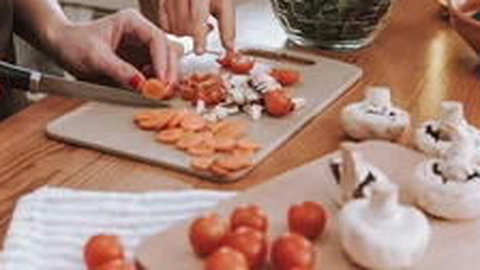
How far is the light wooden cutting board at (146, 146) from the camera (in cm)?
96.1
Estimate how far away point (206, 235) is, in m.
0.692
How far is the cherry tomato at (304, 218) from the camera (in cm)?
71.7
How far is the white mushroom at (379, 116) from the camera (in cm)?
93.6
